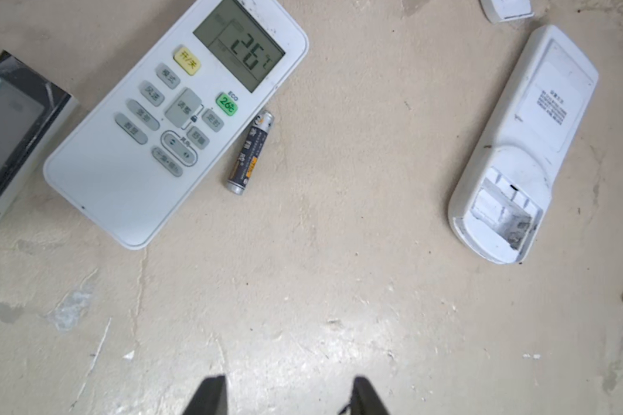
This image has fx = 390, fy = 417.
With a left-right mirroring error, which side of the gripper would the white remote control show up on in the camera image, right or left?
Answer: Left.
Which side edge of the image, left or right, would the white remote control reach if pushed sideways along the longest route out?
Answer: Left.
